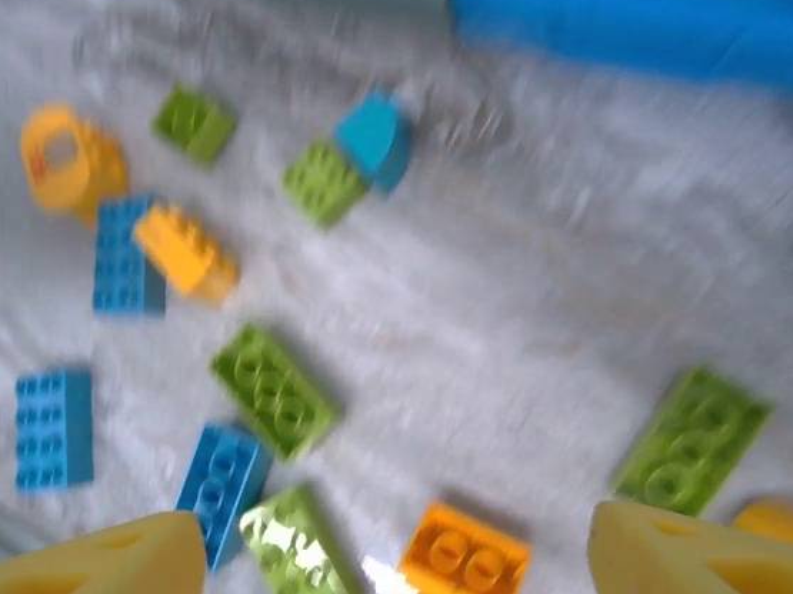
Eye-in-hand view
- If you flipped this picture across its horizontal axis, on which side of the lime green brick at pixel [312, 581] would the orange brick at pixel [465, 567] be: right or left?
- right
- Which way should the wrist camera pan, left or right, to bring the blue brick at pixel [55, 399] to the middle of the image?
- left
- If you tore the picture into two strips with a vertical tear separating the blue brick at pixel [55, 399] from the orange brick at pixel [465, 567], which strip would the blue brick at pixel [55, 399] be on, the left or right strip?
- left
